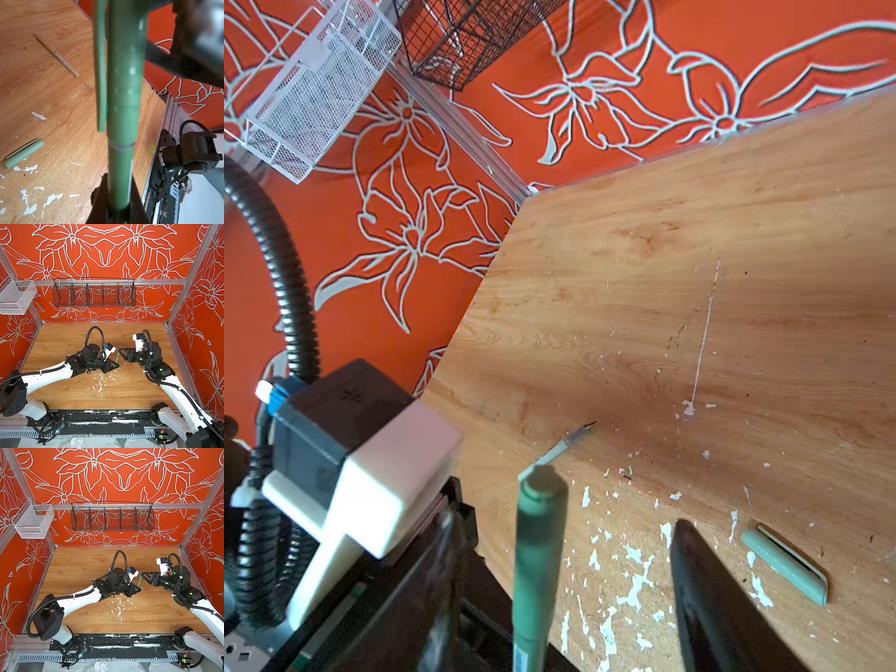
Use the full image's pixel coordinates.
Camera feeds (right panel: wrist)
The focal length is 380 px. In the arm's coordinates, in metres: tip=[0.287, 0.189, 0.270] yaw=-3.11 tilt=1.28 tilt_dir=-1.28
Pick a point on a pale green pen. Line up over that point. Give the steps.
Pale green pen: pixel (562, 449)
Where the gripper would land: (816, 622)
Error right in the image: about -0.208 m
Error up in the image: about 0.166 m
Image right, in the arm's axes = (cos(yaw), sin(yaw)) = (cos(-3.11), sin(-3.11)) = (-1.000, -0.032)
Image up, in the arm's axes = (-sin(yaw), cos(yaw)) = (0.032, -1.000)
Move = error right * image right + error up * image up = -0.208 * (-1.000, -0.032) + 0.166 * (0.032, -1.000) = (0.213, -0.159) m
Target = tip + move = (0.287, 0.189) + (0.213, -0.159) = (0.500, 0.030) m
Length of the move = sqrt(0.213^2 + (-0.159)^2) = 0.266 m
Lined up before the move (within 0.02 m)? 0.266 >= 0.02, so no
